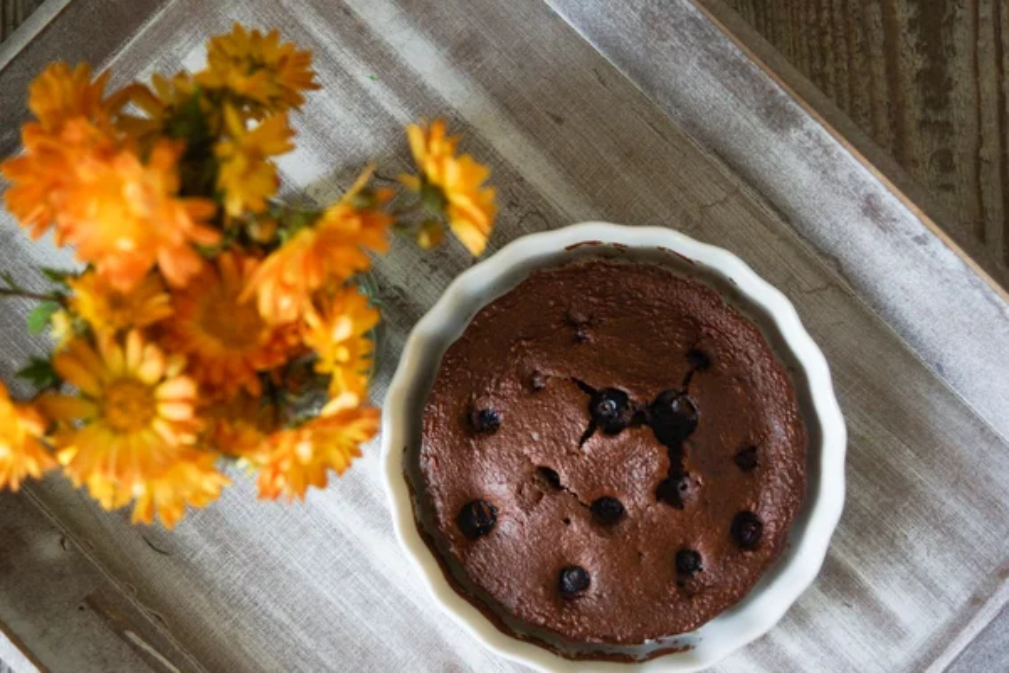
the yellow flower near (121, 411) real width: 5.0 cm.
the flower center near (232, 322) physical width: 2.1 cm.
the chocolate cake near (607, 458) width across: 17.1 cm.
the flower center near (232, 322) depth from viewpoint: 52.3 cm.
